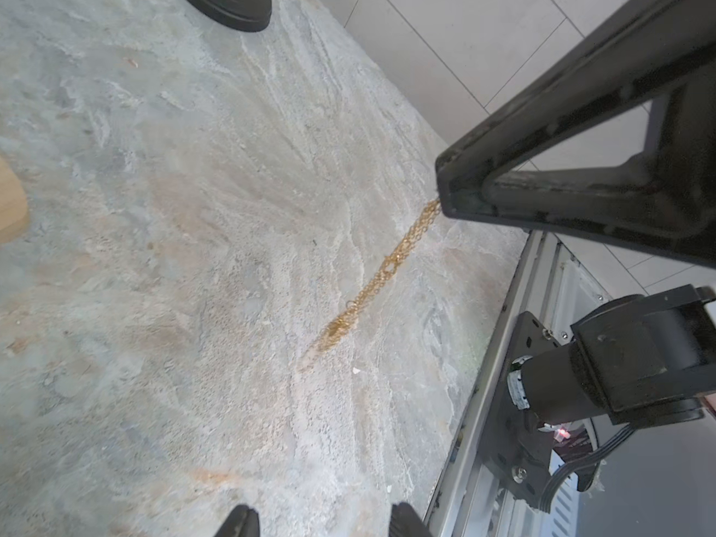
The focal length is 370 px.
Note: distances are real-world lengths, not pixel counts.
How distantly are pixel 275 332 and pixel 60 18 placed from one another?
0.907ft

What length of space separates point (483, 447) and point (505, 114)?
27.4 centimetres

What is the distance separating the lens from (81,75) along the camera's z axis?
266mm

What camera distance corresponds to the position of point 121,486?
0.552 feet

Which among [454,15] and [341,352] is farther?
[454,15]

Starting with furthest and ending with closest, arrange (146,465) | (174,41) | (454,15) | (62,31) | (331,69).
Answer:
(454,15) → (331,69) → (174,41) → (62,31) → (146,465)

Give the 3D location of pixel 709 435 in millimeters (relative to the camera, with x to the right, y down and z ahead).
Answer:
(498, 225, 553)

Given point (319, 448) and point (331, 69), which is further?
point (331, 69)

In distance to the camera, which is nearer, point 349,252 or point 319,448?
point 319,448

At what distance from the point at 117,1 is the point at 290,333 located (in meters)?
0.306

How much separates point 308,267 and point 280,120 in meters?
0.158

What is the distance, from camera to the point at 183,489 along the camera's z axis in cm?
18.2

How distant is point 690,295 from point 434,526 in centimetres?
23.1

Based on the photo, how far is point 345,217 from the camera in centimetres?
36.4

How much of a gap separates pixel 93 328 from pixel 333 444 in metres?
0.165

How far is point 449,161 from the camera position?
0.384 ft

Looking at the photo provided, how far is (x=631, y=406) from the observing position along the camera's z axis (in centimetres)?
27.5

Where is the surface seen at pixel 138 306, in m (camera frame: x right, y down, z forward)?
(-0.137, 0.022, 0.215)

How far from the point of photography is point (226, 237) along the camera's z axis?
0.276m

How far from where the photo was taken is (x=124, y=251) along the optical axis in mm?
226

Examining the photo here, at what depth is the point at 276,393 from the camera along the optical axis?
0.781 feet

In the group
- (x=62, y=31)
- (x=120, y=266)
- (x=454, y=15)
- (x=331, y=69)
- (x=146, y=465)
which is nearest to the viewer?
(x=146, y=465)

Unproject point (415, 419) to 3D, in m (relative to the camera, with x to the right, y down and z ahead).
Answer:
(0.045, 0.116, 0.294)
